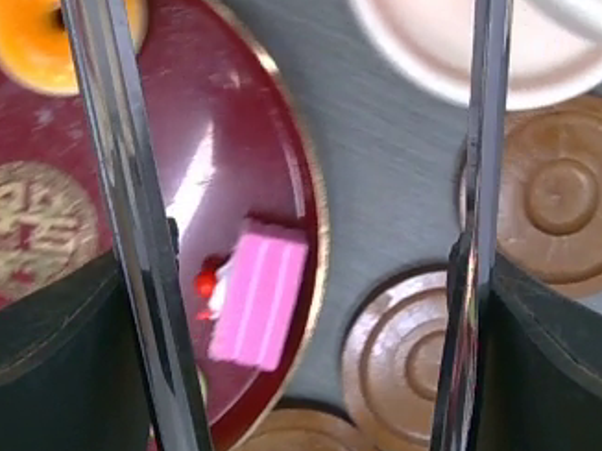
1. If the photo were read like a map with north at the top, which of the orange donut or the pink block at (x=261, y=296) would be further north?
The orange donut
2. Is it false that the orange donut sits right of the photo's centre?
Yes
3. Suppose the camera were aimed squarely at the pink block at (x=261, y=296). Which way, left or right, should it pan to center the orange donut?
Left
